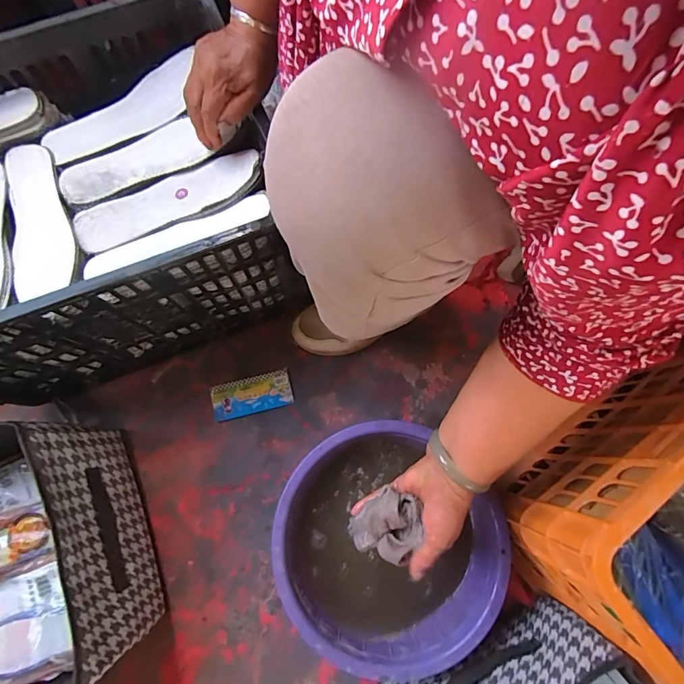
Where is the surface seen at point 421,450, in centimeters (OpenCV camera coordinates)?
(11.2, 15.4, 55.3)

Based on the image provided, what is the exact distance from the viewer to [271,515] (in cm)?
59.6

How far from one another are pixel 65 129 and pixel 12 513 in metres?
0.52

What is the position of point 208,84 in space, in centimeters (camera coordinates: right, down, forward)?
(-13.6, -26.2, 39.9)

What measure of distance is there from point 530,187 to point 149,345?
592 mm

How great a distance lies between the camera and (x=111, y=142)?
1.637 feet

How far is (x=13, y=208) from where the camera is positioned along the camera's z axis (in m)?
0.46

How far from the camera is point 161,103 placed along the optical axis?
0.50m

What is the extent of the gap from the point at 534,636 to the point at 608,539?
26.1 cm

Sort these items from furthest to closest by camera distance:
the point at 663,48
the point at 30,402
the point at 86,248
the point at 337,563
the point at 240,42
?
1. the point at 30,402
2. the point at 337,563
3. the point at 86,248
4. the point at 240,42
5. the point at 663,48

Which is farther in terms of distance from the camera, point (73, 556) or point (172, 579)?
point (172, 579)

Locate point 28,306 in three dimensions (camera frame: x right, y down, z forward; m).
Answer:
(-0.300, -0.034, 0.369)

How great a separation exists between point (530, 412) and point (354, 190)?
25.4 cm

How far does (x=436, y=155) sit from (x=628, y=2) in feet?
0.26

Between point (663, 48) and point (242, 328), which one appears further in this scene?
point (242, 328)

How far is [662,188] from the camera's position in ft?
0.38

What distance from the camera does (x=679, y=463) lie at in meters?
0.35

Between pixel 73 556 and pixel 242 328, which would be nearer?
pixel 73 556

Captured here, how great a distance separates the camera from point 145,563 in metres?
0.54

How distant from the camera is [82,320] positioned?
454 mm

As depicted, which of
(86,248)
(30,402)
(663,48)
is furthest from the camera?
(30,402)

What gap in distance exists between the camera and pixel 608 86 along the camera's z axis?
0.12m

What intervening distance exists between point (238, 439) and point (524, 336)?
0.46m
